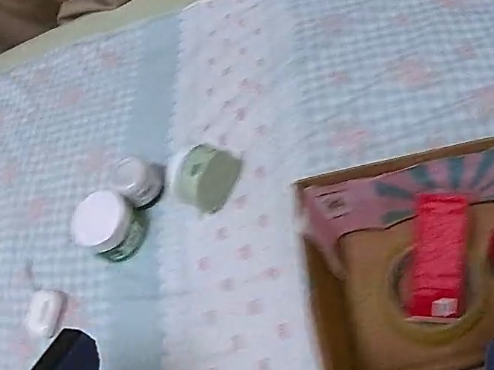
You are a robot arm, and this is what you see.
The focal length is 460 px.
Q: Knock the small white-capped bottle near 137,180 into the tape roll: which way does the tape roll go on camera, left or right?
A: right
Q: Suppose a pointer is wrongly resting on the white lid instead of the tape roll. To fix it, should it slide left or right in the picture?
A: right
